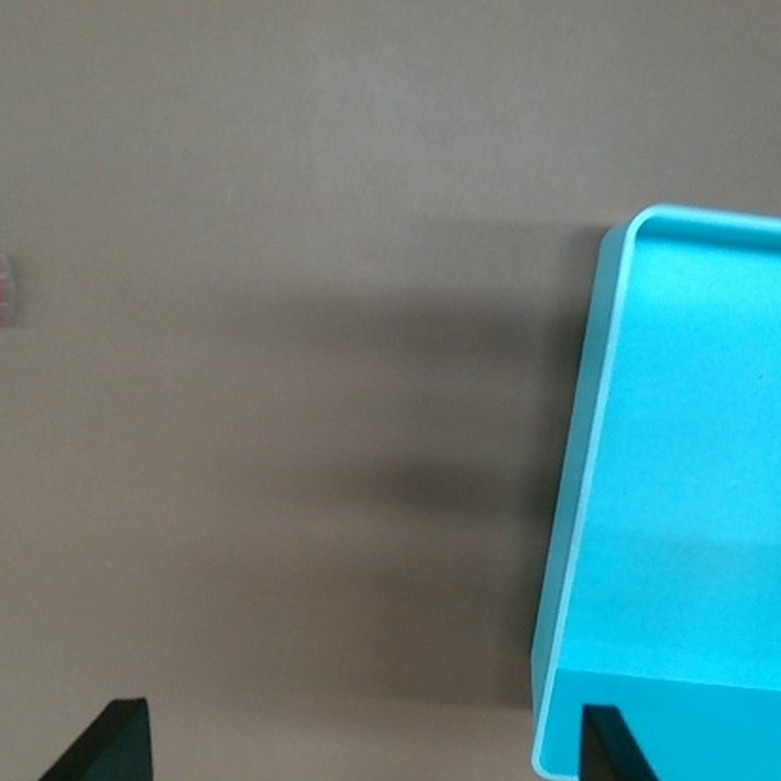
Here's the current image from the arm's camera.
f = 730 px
Q: whats the distance gripper tips -> the blue box at (757, 473)
Answer in a sentence.
A: The distance separating the blue box at (757, 473) from the fingertips is 388 mm.
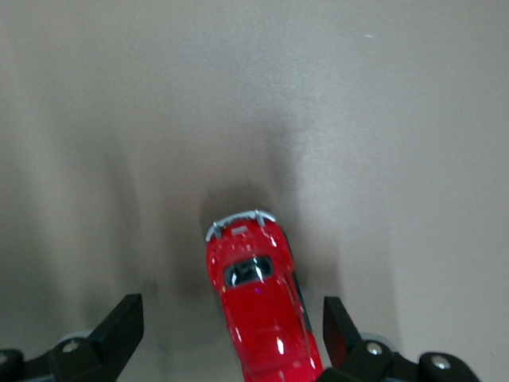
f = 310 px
Q: whats the distance gripper tips -> the red beetle toy at (262, 314)
Answer in a sentence.
A: The distance separating the red beetle toy at (262, 314) from the fingertips is 20 mm.
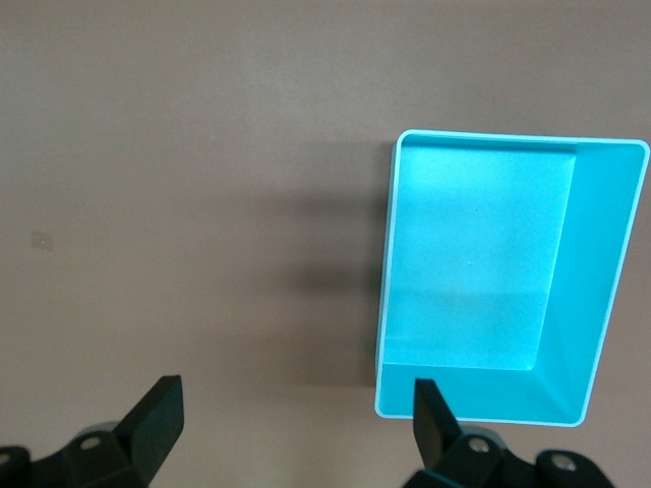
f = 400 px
Q: whats the distance gripper tips -> the blue box at (600, 285)
Answer in a sentence.
A: The distance separating the blue box at (600, 285) from the fingertips is 410 mm.
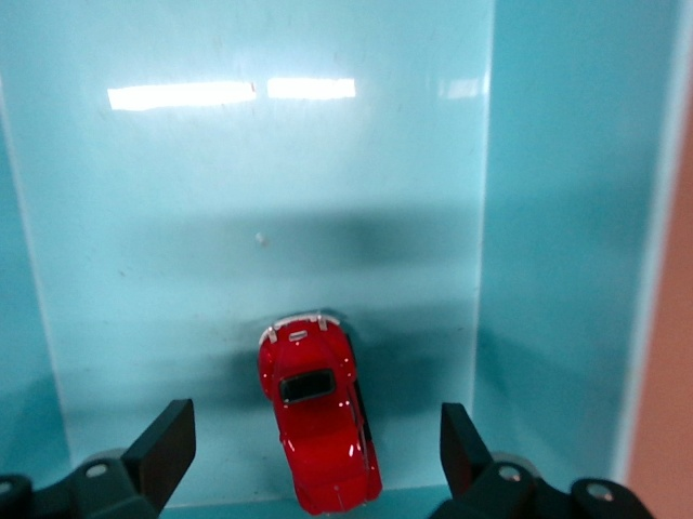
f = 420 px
Q: whats the distance gripper tips -> the blue box at (563, 217)
Answer in a sentence.
A: The distance separating the blue box at (563, 217) from the fingertips is 118 mm.
